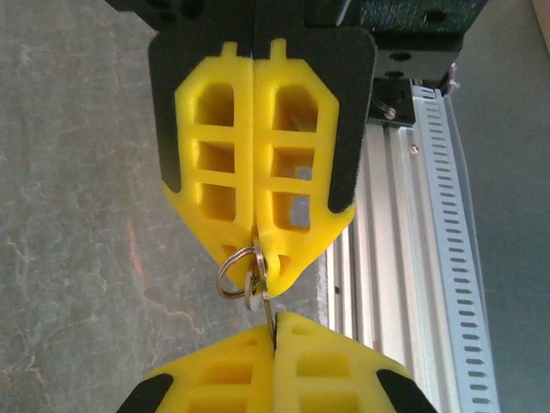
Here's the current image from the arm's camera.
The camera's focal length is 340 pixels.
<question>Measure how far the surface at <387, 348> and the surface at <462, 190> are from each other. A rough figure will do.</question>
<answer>21 cm.</answer>
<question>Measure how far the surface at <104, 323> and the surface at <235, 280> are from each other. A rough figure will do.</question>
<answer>24 cm.</answer>
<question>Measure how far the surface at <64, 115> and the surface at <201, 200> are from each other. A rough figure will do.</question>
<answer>33 cm.</answer>
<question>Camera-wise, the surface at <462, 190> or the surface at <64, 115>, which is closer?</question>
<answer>The surface at <64, 115>.</answer>
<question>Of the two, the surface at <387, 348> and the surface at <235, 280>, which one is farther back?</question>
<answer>The surface at <387, 348>.</answer>
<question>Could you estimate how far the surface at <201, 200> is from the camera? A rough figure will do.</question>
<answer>9 cm.</answer>
